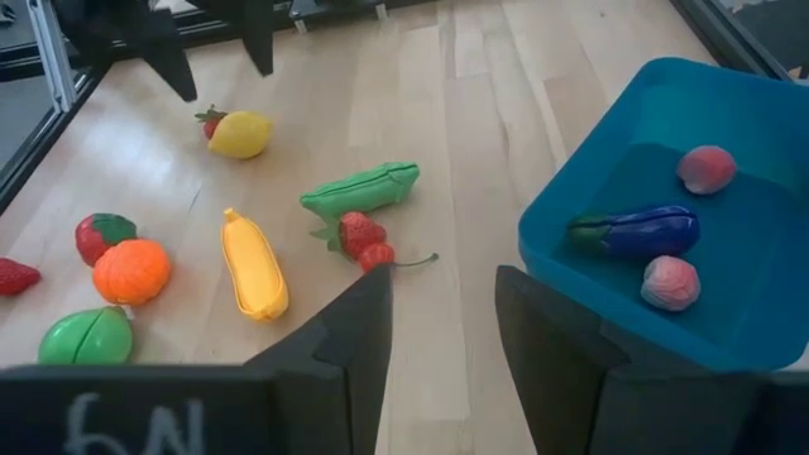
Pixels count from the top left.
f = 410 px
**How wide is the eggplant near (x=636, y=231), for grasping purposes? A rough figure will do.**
3 cm.

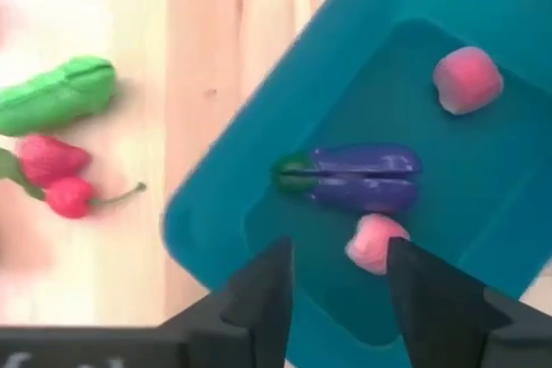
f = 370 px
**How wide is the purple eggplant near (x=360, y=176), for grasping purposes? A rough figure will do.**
3 cm.

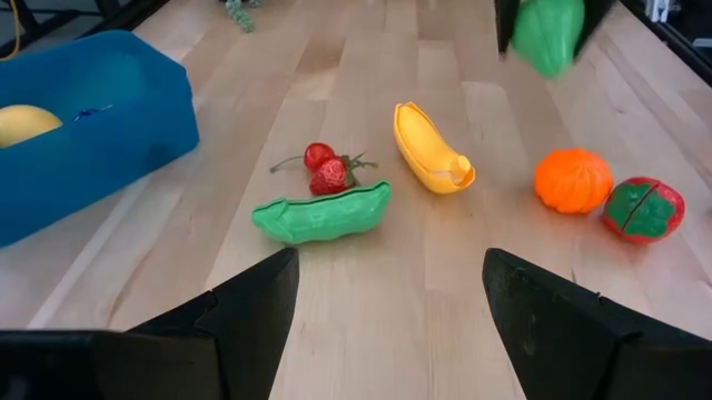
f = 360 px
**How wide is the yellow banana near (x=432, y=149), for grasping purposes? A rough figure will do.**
3 cm.

